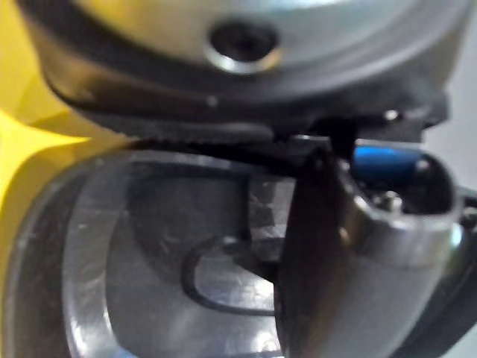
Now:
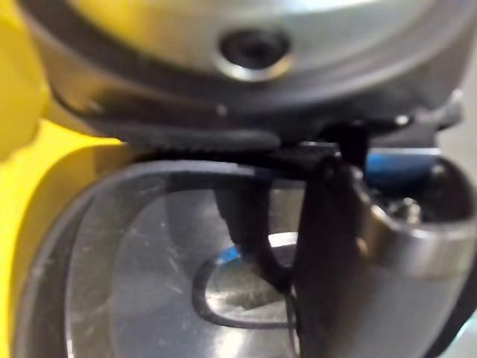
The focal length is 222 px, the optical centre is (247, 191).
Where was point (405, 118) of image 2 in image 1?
moved
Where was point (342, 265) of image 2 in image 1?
on the gripper
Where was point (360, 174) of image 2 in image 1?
moved
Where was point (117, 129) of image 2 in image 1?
on the gripper
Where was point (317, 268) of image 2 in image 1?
on the gripper
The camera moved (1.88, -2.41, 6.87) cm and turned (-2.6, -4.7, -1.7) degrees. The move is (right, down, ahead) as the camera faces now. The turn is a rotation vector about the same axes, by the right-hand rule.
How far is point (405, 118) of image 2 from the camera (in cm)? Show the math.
Match in image 1: it moved, so can't triangulate
Depth ~ 5.4 cm
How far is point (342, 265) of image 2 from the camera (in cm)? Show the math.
Match in image 1: it moves with the camera, so can't triangulate
Depth ~ 5.2 cm
